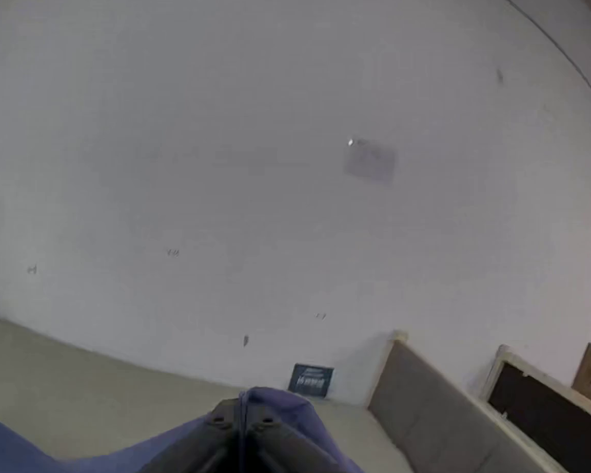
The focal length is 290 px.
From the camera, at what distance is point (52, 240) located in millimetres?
890

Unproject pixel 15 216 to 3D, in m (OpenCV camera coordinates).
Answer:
(-1.172, -0.135, 0.844)

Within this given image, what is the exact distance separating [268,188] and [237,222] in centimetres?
16.8

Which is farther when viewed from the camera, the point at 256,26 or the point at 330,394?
the point at 330,394

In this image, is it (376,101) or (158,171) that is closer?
(158,171)

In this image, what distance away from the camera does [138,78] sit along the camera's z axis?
0.935 m

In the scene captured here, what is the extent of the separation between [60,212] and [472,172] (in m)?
1.805

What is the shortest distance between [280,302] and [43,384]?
35.60 inches

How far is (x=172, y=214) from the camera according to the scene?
0.991 metres

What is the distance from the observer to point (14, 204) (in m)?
0.842

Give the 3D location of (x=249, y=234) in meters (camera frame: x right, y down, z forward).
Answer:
(-0.166, -0.007, 1.049)

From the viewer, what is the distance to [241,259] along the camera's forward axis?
3.438 ft

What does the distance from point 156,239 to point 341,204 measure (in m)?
0.705

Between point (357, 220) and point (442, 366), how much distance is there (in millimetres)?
874

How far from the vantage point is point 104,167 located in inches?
36.60

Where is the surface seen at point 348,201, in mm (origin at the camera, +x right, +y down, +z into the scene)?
(205, -138, 1116)

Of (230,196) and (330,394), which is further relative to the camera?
(330,394)

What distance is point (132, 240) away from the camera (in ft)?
3.160

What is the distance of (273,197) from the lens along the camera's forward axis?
3.477 ft

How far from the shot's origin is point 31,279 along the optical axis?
869mm

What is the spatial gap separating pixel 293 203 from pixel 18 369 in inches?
45.86
